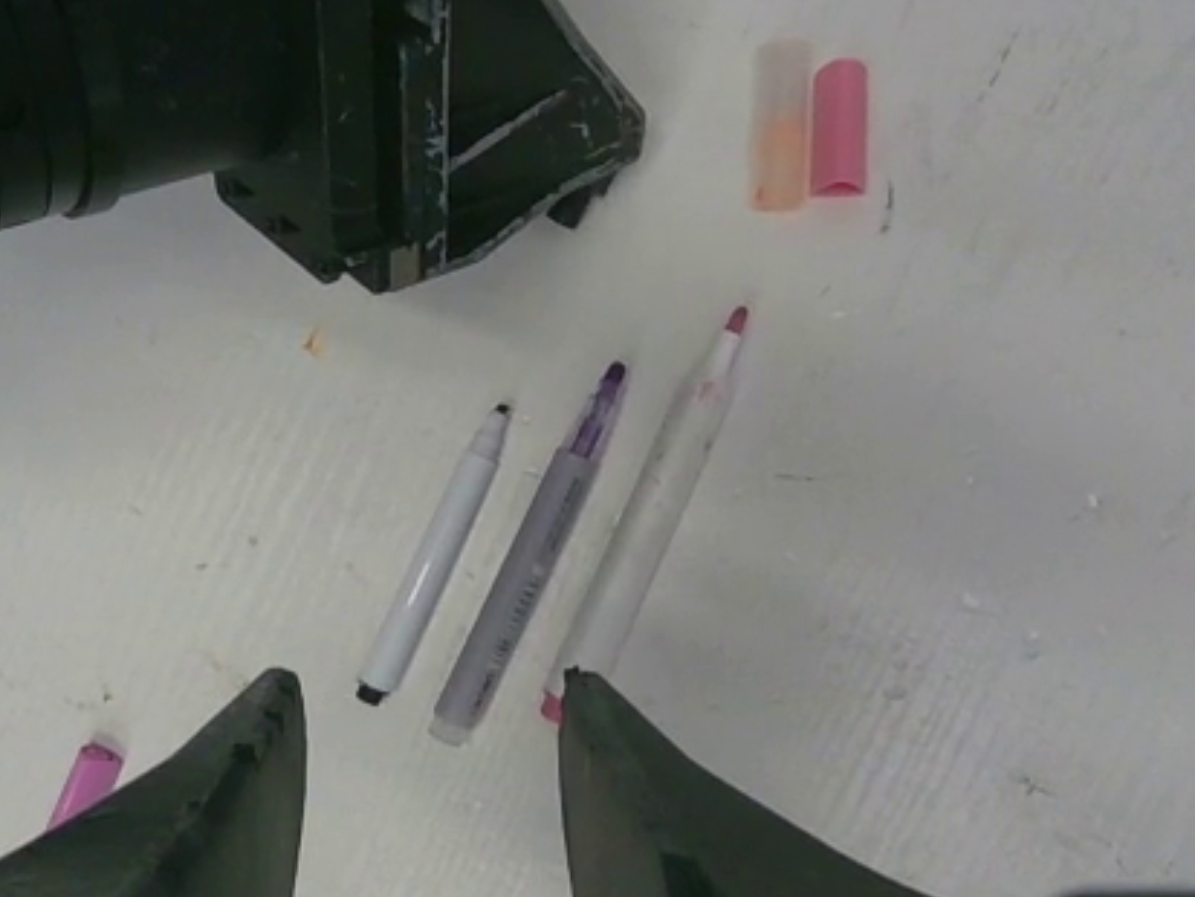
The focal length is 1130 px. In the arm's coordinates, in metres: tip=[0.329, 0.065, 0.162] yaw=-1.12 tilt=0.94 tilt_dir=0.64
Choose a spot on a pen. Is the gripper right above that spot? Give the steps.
Pen: at (565, 487)
Going straight down, the gripper lands at: (574, 647)
Offset right in the image ≈ -0.001 m
Offset up in the image ≈ 0.039 m
Image right, in the arm's axes = (cos(yaw), sin(yaw)) = (cos(-1.12), sin(-1.12)) = (0.436, -0.900)
Image up, in the arm's axes = (-sin(yaw), cos(yaw)) = (0.900, 0.436)
Move = offset right · image right + offset up · image up = -0.001 · (0.436, -0.900) + 0.039 · (0.900, 0.436) = (0.035, 0.018) m
New position = tip + move = (0.329, 0.065) + (0.035, 0.018) = (0.364, 0.083) m
Length of the move = √(0.035² + 0.018²) = 0.039 m
Lined up (within 0.02 m)? 0.039 ≥ 0.02, so no
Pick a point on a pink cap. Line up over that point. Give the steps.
Pink cap: at (840, 88)
Going straight down, the gripper lands at: (574, 647)
Offset right in the image ≈ 0.065 m
Offset up in the image ≈ 0.134 m
Image right, in the arm's axes = (cos(yaw), sin(yaw)) = (cos(-1.12), sin(-1.12)) = (0.436, -0.900)
Image up, in the arm's axes = (-sin(yaw), cos(yaw)) = (0.900, 0.436)
Move = offset right · image right + offset up · image up = 0.065 · (0.436, -0.900) + 0.134 · (0.900, 0.436) = (0.149, 0.000) m
New position = tip + move = (0.329, 0.065) + (0.149, 0.000) = (0.478, 0.065) m
Length of the move = √(0.149² + 0.000²) = 0.149 m
Lined up already (within 0.02 m)? 0.149 ≥ 0.02, so no
